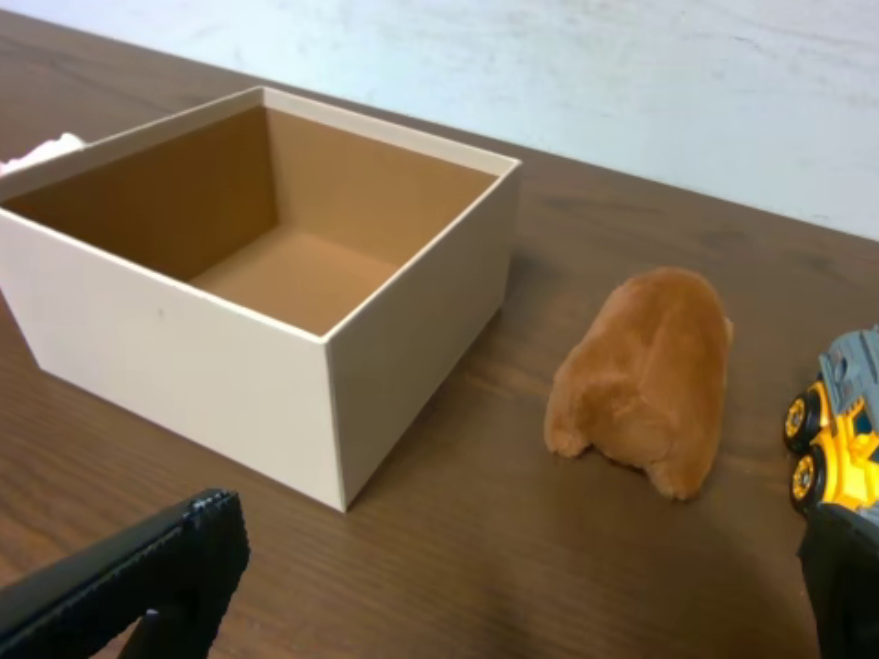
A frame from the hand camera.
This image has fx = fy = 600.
Input: As pictured, are the gripper fingers to the left or the right of the truck? Format: JSON
Output: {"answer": "left"}
Input: Name the horizontal side of the gripper, as seen in the picture, where the plush is. Format: JSON
Output: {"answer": "right"}
